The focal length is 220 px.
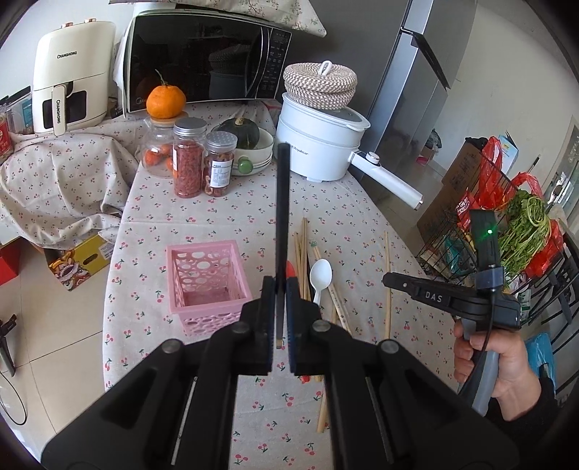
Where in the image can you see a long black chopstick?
(282,202)

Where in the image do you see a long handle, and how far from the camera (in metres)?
(389, 179), 0.473 metres

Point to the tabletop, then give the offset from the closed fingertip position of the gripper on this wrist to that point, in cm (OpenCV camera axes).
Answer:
[224, 209], offset (-10.5, -6.9, 28.1)

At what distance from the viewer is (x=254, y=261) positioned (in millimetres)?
350

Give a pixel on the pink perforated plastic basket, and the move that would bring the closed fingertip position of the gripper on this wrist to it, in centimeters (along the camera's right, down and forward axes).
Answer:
(205, 271), offset (-9.0, 1.8, 12.4)

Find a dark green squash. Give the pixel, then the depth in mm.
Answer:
(249, 142), 463 mm

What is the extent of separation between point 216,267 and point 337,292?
0.199 m

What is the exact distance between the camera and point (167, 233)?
339mm

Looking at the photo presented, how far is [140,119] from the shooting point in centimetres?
43.1

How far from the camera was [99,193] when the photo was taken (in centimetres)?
44.6

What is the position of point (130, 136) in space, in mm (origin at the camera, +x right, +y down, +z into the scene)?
(-381, -233, 439)

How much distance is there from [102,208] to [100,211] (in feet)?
0.099

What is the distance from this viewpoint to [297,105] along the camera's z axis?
1.429 ft

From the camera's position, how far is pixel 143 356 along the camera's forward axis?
200mm

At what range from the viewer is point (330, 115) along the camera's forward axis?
426mm

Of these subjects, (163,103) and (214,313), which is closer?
(214,313)

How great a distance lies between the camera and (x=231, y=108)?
0.611 meters

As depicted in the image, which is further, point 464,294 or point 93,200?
point 93,200

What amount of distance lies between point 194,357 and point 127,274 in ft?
0.931

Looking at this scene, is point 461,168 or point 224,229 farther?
point 461,168

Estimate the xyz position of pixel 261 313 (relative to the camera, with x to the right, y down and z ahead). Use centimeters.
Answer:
(-0.7, 3.4, 8.4)

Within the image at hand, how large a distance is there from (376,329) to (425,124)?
3.436 ft
